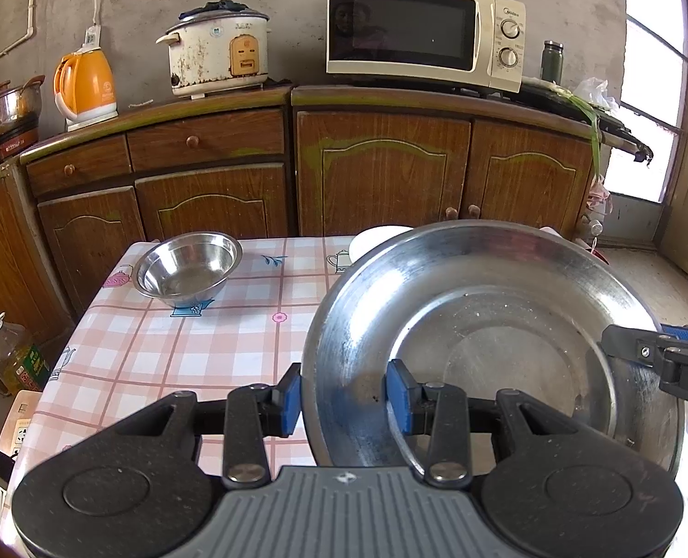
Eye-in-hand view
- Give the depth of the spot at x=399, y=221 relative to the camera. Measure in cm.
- 77.7 cm
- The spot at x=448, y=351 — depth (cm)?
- 17.8 cm
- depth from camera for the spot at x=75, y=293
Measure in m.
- 0.830 m
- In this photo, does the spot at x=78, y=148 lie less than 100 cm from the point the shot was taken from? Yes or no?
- yes
